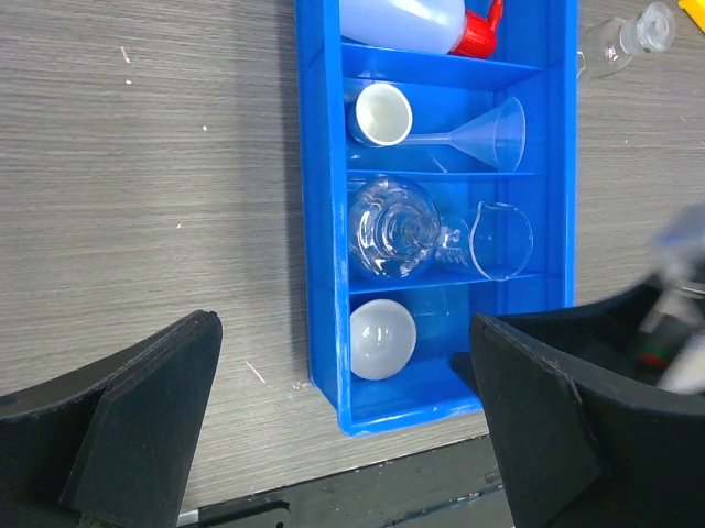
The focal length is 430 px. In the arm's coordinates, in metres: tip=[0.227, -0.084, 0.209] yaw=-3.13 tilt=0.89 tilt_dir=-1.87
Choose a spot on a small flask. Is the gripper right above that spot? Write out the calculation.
Small flask: at (628, 39)
Where the gripper would land: (255, 278)
Gap right in the picture: about 0.292 m
Gap up in the picture: about 0.197 m
Picture right, in the arm's axes = (cos(yaw), sin(yaw)) = (cos(-3.13), sin(-3.13)) = (-1.000, -0.012)
Picture up, in the arm's axes = (-sin(yaw), cos(yaw)) = (0.012, -1.000)
Move = gap right * picture right + gap up * picture up = 0.292 * (-1.000, -0.012) + 0.197 * (0.012, -1.000) = (-0.290, -0.201) m
New position = tip + move = (0.227, -0.084) + (-0.290, -0.201) = (-0.063, -0.285) m
Distance to move = sqrt((-0.290)^2 + (-0.201)^2) = 0.353 m
Lined up (within 0.02 m)? 0.353 >= 0.02, so no
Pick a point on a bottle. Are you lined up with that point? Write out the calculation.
Bottle: at (402, 22)
Where the gripper would land: (255, 278)
Gap right in the picture: about 0.097 m
Gap up in the picture: about 0.186 m
Picture right, in the arm's axes = (cos(yaw), sin(yaw)) = (cos(-3.13), sin(-3.13)) = (-1.000, -0.012)
Picture up, in the arm's axes = (-sin(yaw), cos(yaw)) = (0.012, -1.000)
Move = gap right * picture right + gap up * picture up = 0.097 * (-1.000, -0.012) + 0.186 * (0.012, -1.000) = (-0.095, -0.187) m
New position = tip + move = (0.227, -0.084) + (-0.095, -0.187) = (0.132, -0.271) m
Distance to move = sqrt((-0.095)^2 + (-0.187)^2) = 0.210 m
Lined up (within 0.02 m)? 0.210 >= 0.02, so no
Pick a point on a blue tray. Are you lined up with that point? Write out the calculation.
Blue tray: at (318, 219)
Where the gripper would land: (255, 278)
Gap right in the picture: about 0.037 m
Gap up in the picture: about 0.044 m
Picture right, in the arm's axes = (cos(yaw), sin(yaw)) = (cos(-3.13), sin(-3.13)) = (-1.000, -0.012)
Picture up, in the arm's axes = (-sin(yaw), cos(yaw)) = (0.012, -1.000)
Move = gap right * picture right + gap up * picture up = 0.037 * (-1.000, -0.012) + 0.044 * (0.012, -1.000) = (-0.036, -0.044) m
New position = tip + move = (0.227, -0.084) + (-0.036, -0.044) = (0.191, -0.128) m
Distance to move = sqrt((-0.036)^2 + (-0.044)^2) = 0.057 m
Lined up (within 0.02 m)? 0.057 >= 0.02, so no
